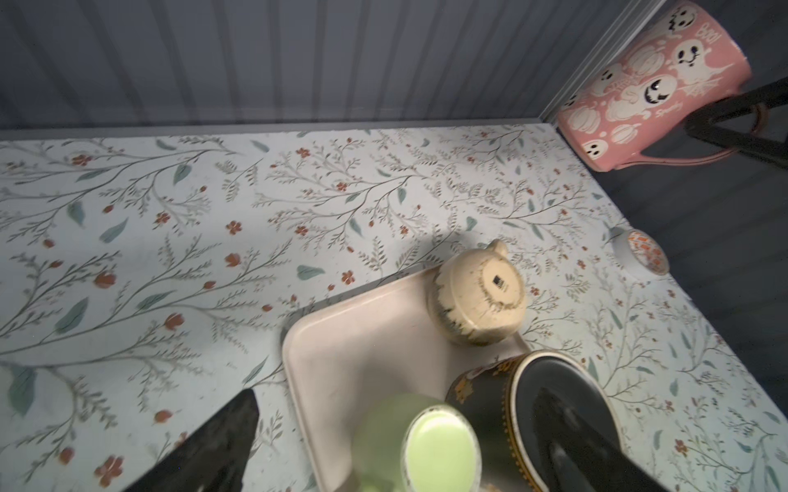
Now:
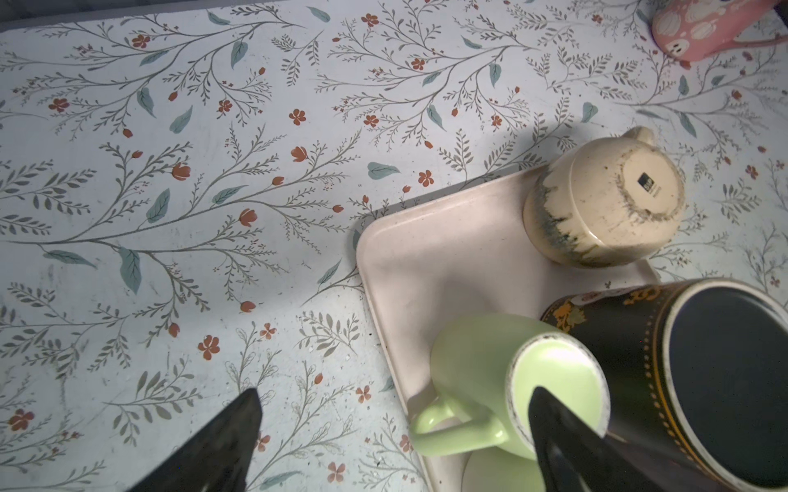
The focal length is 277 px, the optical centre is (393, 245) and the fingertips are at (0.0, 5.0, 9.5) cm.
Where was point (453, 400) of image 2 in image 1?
[369, 484]
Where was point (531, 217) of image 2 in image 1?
[432, 307]
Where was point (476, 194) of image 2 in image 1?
[389, 290]
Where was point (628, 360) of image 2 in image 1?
[496, 421]
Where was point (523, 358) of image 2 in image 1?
[413, 430]
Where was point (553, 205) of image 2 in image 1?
[442, 299]
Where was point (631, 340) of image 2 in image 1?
[496, 404]
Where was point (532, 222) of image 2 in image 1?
[433, 311]
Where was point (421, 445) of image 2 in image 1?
out of view
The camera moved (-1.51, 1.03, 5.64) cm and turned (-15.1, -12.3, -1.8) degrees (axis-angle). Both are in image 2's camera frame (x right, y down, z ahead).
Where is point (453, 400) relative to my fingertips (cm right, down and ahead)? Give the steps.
In image 1: (369, 484)
Lens distortion: small
Corrected for the turn = (369, 484) rotated by (15.1, 12.3, 1.8) degrees = (423, 379)
Disparity in x = 423 - 453 = -30 px
Pixels from centre = 423 - 393 = 30 px
Depth = (focal length * move right - pixels from centre * move ahead) / disparity = (277 * (-1.51) - 30 * 5.64) / (-30) = (-418.27 - 169.2) / (-30) = -587.47 / (-30) = 19.6 cm
Right of the camera ≈ 4.3 cm
Down from the camera ≈ 10.3 cm
Offset = (right, down, depth) - fingertips = (4.3, 10.3, 19.6) - (0.0, 5.0, 9.5) = (4.3, 5.3, 10.1) cm
Between the fingers? no
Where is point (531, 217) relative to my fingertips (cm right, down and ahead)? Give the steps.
In image 1: (432, 307)
Lens distortion: small
Corrected for the turn = (432, 307) rotated by (15.1, 12.3, 1.8) degrees = (493, 236)
Disparity in x = 493 - 531 = -38 px
Pixels from centre = 493 - 393 = 100 px
Depth = (focal length * move right - pixels from centre * move ahead) / disparity = (277 * (-1.51) - 100 * 5.64) / (-38) = (-418.27 - 564) / (-38) = -982.27 / (-38) = 25.8 cm
Right of the camera ≈ 12.9 cm
Down from the camera ≈ -2.4 cm
Offset = (right, down, depth) - fingertips = (12.9, -2.4, 25.8) - (0.0, 5.0, 9.5) = (12.9, -7.4, 16.3) cm
Between the fingers? no
